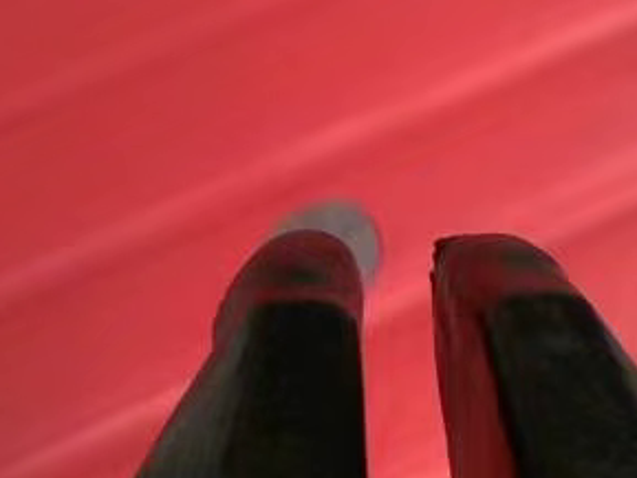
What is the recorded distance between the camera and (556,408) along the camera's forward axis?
62 mm

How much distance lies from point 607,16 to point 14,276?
0.595 ft

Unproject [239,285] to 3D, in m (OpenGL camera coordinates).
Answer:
(-0.007, -0.004, -0.082)

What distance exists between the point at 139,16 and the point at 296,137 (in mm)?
59

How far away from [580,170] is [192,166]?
0.107 meters

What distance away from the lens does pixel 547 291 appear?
2.90 inches

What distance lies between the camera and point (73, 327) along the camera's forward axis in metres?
0.239

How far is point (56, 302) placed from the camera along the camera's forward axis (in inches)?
9.49

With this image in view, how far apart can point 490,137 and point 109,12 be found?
11.6cm

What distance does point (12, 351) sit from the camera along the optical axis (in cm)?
23.9

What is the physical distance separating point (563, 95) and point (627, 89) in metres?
0.018

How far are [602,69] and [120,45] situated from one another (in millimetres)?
138

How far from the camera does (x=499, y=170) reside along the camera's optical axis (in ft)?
0.793

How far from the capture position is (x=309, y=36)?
0.254 metres

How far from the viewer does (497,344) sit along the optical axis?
0.069m

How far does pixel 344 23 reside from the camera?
0.255 metres

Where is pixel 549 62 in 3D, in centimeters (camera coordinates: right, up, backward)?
(6.6, 5.0, -24.9)

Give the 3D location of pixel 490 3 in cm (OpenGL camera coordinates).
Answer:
(5.0, 6.8, -25.4)
